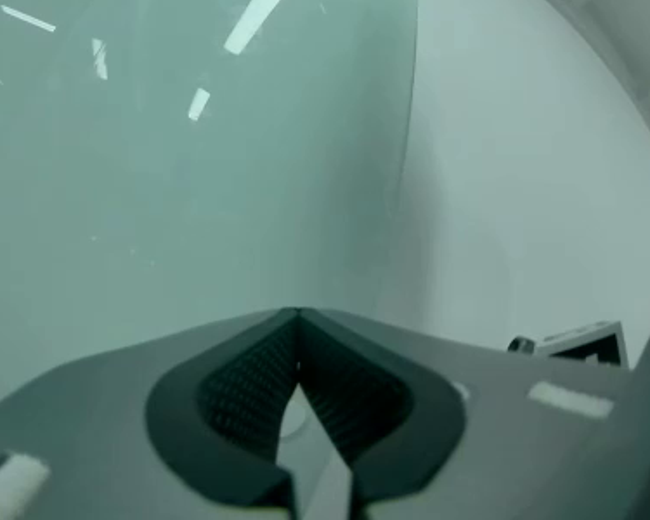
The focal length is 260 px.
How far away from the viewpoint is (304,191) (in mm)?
374

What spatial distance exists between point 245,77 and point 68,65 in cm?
33.2

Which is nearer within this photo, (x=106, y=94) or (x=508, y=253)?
(x=106, y=94)

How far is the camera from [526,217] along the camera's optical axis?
1.486 feet

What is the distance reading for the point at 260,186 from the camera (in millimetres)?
361

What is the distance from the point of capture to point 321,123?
0.361 m

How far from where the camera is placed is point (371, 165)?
38.7 cm

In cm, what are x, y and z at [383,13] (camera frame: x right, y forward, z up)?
(12.8, 35.0, 45.8)

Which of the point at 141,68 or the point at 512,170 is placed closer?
the point at 141,68

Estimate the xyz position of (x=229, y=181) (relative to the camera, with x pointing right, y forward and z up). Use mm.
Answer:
(-139, 351, 111)

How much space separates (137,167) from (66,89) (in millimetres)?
210

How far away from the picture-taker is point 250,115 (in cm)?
34.0

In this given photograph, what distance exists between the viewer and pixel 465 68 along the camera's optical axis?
390 mm

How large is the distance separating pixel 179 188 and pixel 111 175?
11.7 centimetres

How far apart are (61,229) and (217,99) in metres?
0.332

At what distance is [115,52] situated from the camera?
259 millimetres

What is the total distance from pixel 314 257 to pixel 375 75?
32.3 centimetres

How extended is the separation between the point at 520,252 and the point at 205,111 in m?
0.614

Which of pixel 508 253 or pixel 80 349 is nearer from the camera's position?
pixel 80 349

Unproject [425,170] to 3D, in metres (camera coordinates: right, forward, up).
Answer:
(0.166, 0.395, 0.138)

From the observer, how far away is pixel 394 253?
40.5 cm
